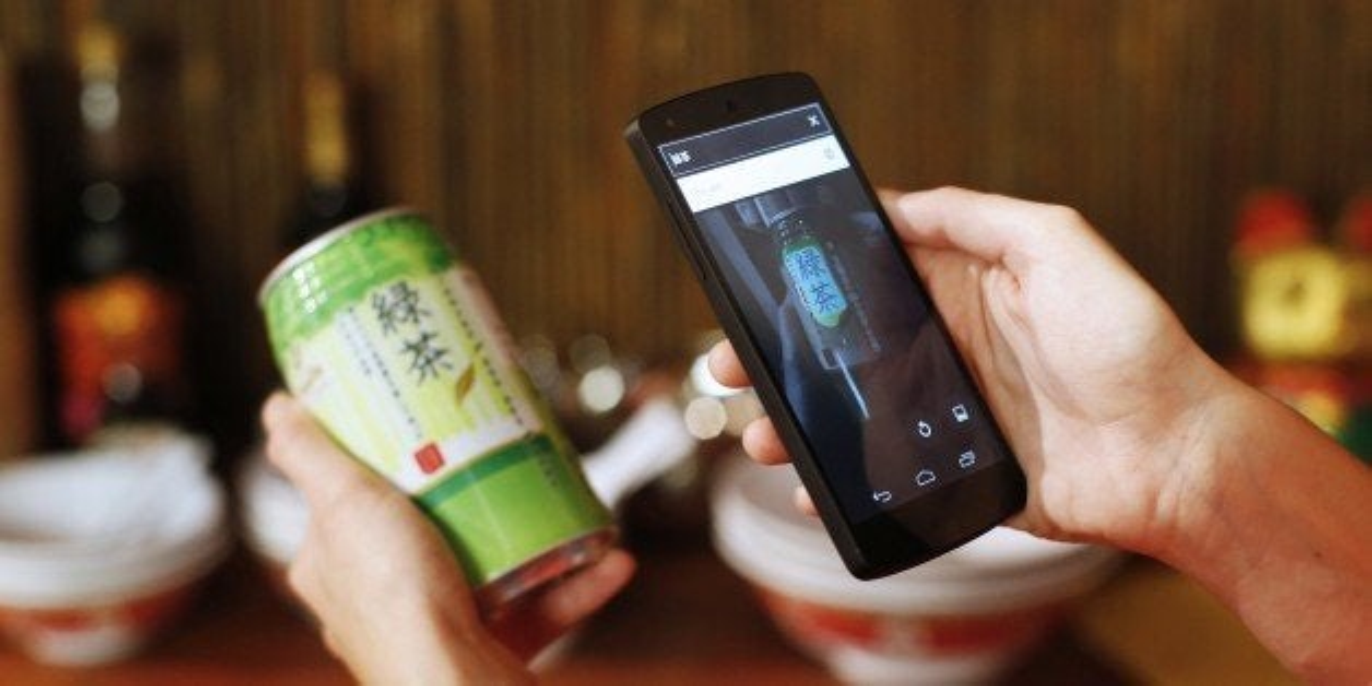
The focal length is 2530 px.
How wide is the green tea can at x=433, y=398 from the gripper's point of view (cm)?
5.3
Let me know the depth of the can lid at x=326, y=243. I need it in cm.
69.3
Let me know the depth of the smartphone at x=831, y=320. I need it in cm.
70.9
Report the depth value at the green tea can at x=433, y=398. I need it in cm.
69.0
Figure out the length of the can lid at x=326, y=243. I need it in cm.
4.8
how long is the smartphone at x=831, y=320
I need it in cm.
14.6
